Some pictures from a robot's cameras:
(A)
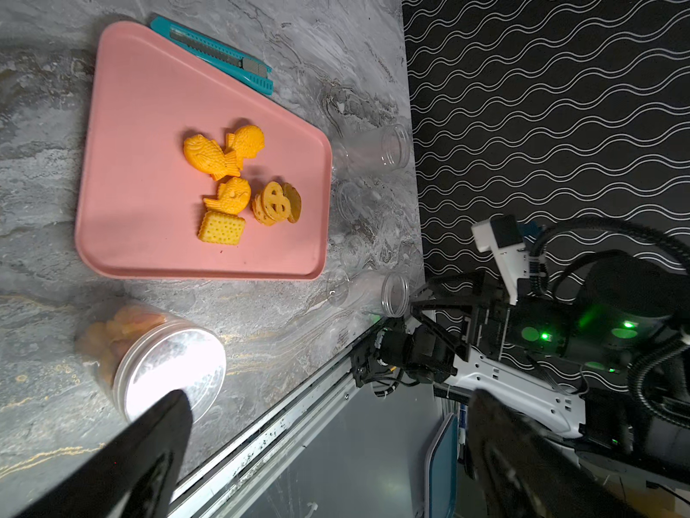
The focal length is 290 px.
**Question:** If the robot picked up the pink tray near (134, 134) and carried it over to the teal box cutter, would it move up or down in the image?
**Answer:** Up

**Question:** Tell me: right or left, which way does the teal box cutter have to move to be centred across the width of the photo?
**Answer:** Right

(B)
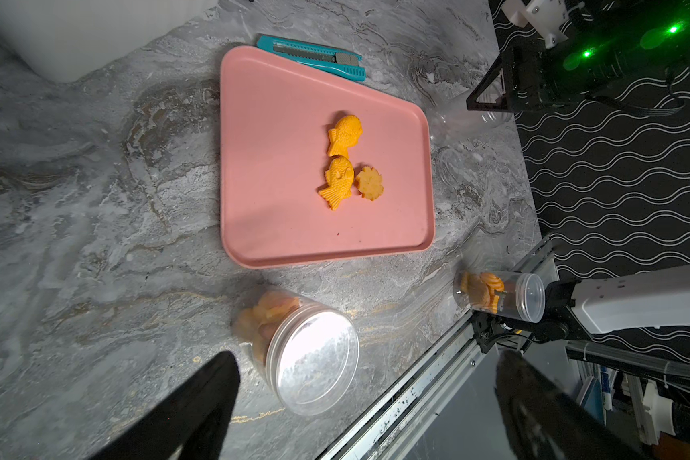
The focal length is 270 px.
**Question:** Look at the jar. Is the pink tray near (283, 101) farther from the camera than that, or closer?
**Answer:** Farther

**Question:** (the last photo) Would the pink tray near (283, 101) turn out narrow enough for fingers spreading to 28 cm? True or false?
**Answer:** True

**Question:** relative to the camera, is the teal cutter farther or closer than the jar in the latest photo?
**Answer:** Farther

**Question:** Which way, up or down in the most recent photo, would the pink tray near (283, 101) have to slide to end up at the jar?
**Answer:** Down

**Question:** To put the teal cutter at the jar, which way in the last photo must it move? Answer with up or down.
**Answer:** Down

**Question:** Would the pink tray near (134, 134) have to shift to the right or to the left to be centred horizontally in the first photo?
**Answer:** Right

